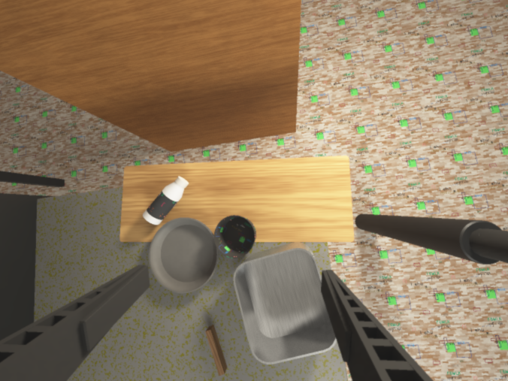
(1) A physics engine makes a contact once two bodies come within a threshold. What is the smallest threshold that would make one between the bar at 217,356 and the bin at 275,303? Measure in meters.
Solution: 0.099
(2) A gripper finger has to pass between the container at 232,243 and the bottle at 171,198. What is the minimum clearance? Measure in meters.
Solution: 0.126
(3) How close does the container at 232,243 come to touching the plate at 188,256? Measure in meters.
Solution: 0.007
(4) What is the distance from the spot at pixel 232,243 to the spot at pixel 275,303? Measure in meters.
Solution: 0.170
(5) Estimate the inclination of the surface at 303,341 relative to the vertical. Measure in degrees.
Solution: 0
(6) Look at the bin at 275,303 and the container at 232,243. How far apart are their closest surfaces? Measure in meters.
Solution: 0.009
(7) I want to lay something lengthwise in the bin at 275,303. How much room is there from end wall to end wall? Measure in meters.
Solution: 0.188
